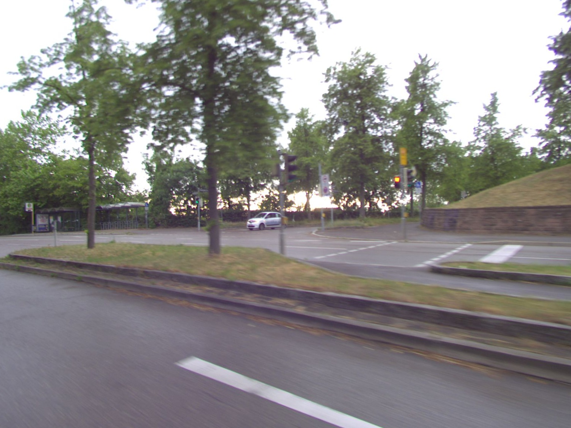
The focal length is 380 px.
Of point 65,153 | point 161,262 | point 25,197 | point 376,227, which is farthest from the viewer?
point 65,153

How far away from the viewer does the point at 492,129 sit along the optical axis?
38.6 metres

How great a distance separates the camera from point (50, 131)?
4520 centimetres

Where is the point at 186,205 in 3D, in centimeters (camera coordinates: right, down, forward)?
(-1058, -86, 3956)

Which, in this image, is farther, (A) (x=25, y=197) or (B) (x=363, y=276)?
(A) (x=25, y=197)

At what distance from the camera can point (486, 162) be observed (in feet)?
127

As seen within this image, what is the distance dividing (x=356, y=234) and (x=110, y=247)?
14.2 metres

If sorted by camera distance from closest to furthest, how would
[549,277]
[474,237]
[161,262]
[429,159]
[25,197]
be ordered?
[549,277] < [161,262] < [474,237] < [429,159] < [25,197]

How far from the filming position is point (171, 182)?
3875cm

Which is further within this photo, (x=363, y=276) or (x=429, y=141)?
(x=429, y=141)

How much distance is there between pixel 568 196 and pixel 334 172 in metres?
14.7

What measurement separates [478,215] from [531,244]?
4886 mm

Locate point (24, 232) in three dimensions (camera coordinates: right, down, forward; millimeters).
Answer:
(-33650, 2337, 46561)

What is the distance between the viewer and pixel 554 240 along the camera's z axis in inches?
575

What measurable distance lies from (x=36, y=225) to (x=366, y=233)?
137ft

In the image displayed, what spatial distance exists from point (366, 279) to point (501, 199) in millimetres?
15425

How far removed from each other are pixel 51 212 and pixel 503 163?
49.5 metres

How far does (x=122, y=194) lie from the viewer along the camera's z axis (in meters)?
45.2

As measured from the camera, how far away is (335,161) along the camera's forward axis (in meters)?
30.8

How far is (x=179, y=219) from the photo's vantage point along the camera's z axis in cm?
3972

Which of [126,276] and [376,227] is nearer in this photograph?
[126,276]

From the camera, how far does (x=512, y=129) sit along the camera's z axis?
3702 cm

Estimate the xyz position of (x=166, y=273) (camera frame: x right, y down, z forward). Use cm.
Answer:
(-259, 126, 802)
